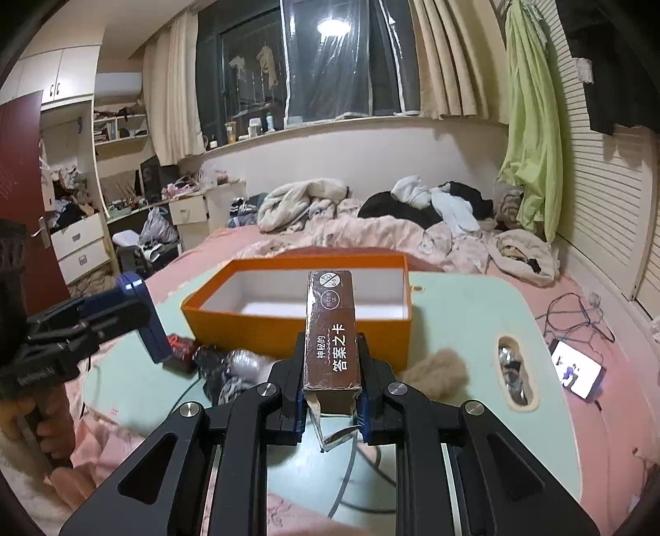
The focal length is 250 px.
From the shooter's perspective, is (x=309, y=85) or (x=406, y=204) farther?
(x=309, y=85)

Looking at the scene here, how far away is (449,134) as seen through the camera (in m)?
1.135

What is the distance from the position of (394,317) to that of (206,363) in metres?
0.216

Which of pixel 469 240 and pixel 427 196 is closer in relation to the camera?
pixel 469 240

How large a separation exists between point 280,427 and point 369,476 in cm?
12.7

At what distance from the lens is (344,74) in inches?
47.53

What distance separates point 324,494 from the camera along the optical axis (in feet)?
0.415

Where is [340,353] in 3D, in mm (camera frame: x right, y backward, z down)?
(4, -86, 27)

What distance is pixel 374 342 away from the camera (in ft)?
0.662

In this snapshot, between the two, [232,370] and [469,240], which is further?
[469,240]

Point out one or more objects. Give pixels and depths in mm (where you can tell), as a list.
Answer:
- orange box [297,330]
- black lacy cloth [222,371]: 213 mm
- mint table [453,297]: 317 mm
- blue tin [156,338]: 143 mm
- phone [578,373]
- tan fur ball [437,371]: 174 mm

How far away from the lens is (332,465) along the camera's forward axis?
0.489ft

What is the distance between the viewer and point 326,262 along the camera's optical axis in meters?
0.320

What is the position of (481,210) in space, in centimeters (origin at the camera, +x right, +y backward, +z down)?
(74.0, -104.2, -32.2)

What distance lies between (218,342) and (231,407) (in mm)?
206

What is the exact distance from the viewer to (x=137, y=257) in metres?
1.362

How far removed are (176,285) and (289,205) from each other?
75.8 cm

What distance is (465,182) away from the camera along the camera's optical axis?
47.70 inches
